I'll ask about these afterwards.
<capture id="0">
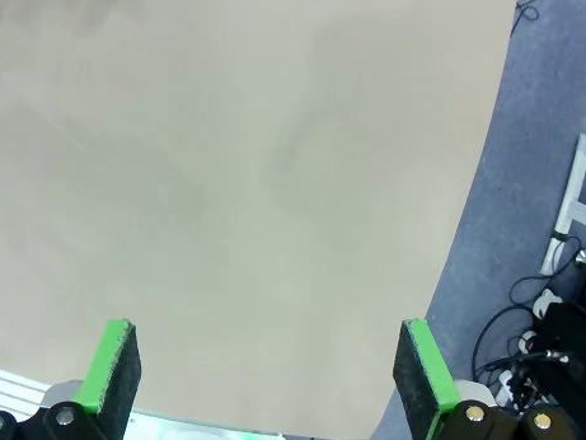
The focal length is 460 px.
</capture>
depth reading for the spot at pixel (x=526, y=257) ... 1.5 m
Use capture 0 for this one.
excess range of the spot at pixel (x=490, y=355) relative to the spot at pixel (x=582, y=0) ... 0.3 m
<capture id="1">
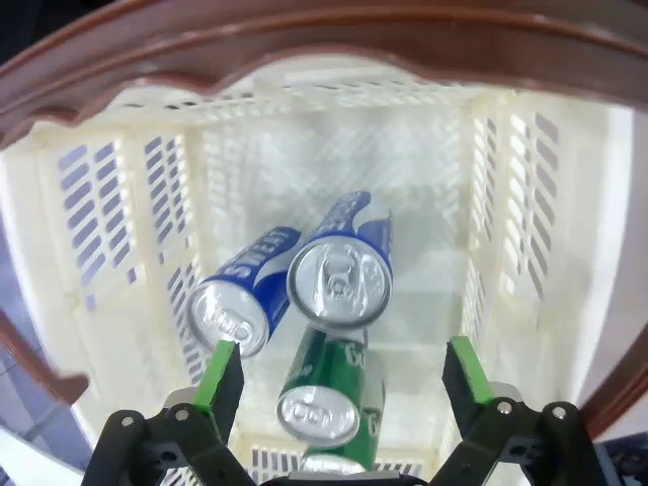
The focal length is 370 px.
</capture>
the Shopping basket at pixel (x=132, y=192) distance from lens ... 0.2 m
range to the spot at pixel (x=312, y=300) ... 0.2 m
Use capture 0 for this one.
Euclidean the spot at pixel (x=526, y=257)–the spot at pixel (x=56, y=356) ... 1.5 m
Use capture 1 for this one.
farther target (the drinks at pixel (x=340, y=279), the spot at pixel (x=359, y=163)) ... the spot at pixel (x=359, y=163)
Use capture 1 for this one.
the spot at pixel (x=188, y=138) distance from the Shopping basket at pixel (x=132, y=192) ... 0.1 m
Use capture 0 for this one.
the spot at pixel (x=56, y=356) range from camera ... 0.4 m
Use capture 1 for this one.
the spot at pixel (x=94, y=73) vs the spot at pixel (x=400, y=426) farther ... the spot at pixel (x=400, y=426)
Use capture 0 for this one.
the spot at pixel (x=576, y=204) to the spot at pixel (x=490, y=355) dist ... 0.6 m
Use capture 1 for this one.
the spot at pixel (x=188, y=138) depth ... 0.3 m
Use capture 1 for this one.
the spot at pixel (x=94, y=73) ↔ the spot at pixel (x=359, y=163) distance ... 0.2 m
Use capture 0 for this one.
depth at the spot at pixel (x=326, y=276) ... 0.4 m
